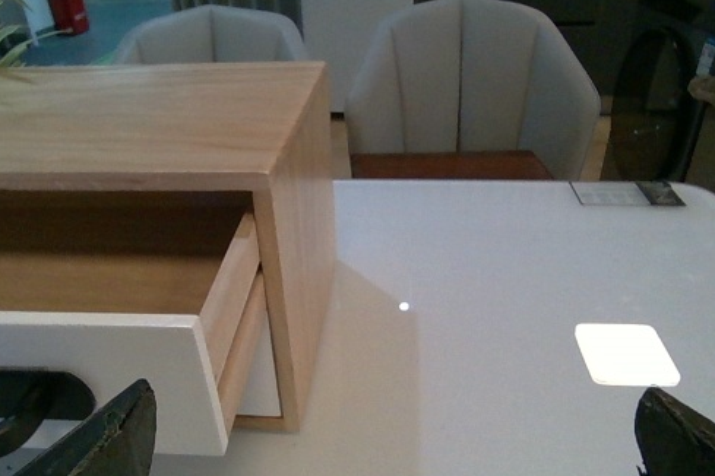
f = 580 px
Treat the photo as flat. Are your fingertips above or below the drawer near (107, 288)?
below
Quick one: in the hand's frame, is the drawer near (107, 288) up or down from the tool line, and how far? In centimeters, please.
13.2 down
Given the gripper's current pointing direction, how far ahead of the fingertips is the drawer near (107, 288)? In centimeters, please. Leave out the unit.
25.3
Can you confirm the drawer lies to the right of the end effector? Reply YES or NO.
NO
